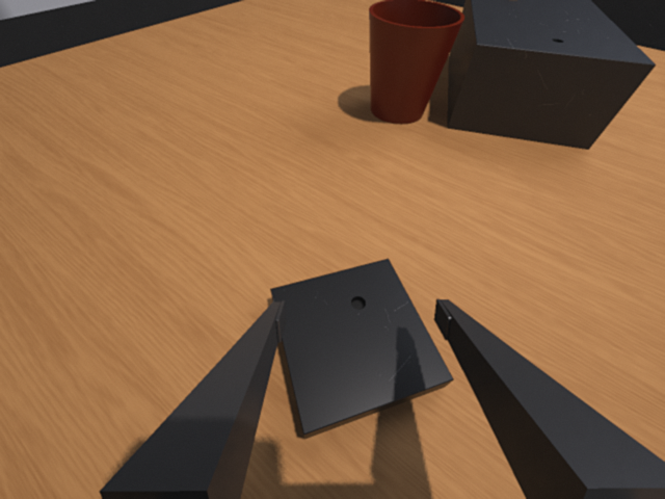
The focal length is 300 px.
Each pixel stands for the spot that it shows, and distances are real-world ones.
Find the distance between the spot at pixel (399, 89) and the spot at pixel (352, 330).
9.0 inches

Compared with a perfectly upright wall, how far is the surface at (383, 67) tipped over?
8°

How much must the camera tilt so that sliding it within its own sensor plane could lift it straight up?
52°

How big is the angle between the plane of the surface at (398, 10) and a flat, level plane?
82°

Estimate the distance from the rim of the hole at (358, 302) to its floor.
0.2 inches

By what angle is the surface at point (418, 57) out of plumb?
8°

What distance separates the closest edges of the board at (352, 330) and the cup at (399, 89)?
7.0 inches

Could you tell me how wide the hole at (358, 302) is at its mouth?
0.3 inches

